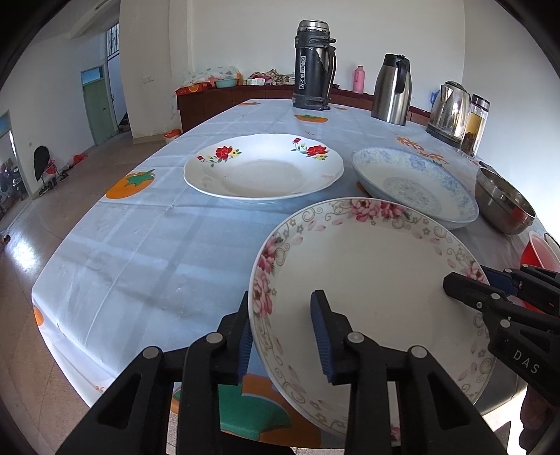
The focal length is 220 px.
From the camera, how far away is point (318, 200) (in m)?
0.213

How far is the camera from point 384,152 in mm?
273

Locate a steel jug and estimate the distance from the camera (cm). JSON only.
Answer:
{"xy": [392, 89], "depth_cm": 49.4}

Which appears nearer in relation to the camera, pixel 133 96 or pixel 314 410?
pixel 314 410

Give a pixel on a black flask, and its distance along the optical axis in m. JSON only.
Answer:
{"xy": [315, 63], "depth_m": 0.491}

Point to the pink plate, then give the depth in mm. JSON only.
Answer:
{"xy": [367, 273], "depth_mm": 144}

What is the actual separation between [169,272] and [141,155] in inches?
130.16

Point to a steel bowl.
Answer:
(504, 199)

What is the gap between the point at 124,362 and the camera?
9.3cm

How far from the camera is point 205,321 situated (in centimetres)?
12.3

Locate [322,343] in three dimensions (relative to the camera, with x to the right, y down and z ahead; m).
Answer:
(0.017, 0.043, 0.083)

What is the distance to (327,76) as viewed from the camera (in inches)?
20.49

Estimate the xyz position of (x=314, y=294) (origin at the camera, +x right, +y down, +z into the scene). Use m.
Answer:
(0.017, 0.029, 0.113)

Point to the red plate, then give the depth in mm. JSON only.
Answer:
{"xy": [262, 168], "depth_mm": 261}

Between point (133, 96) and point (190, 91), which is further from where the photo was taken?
point (133, 96)

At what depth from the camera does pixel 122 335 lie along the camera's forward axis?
107mm

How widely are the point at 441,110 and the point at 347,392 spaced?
2.845 ft

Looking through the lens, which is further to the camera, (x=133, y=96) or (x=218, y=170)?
(x=133, y=96)

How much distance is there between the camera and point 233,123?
17.79 inches

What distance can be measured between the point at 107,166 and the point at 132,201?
138.61 inches

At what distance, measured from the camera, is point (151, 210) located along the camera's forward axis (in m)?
0.205

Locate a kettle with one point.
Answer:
(449, 108)

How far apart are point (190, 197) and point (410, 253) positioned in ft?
0.739
